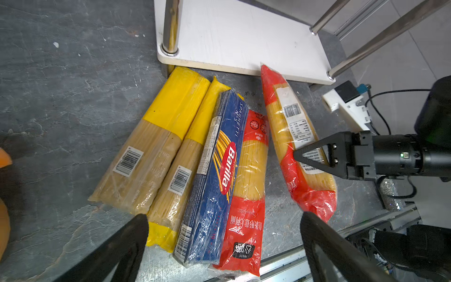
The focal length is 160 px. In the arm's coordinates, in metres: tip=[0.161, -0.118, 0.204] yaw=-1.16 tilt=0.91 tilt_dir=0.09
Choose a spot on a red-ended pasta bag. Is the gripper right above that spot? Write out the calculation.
Red-ended pasta bag: at (310, 184)
Spot straight below the gripper: (181, 211)
Offset right in the picture: about 0.190 m
Offset up in the picture: about 0.036 m
Picture right, in the arm's axes = (cos(yaw), sin(yaw)) = (cos(-1.16), sin(-1.16)) = (0.399, -0.917)
Picture up, in the arm's axes = (-sin(yaw), cos(yaw)) = (0.917, 0.399)
Move = offset right * picture right + offset up * picture up = 0.190 * (0.399, -0.917) + 0.036 * (0.917, 0.399) = (0.109, -0.160) m
Target = tip + move = (0.161, -0.118) + (0.109, -0.160) = (0.270, -0.278) m
Distance to move = sqrt(0.109^2 + (-0.160)^2) = 0.194 m
Lined up (within 0.02 m)? 0.194 >= 0.02, so no
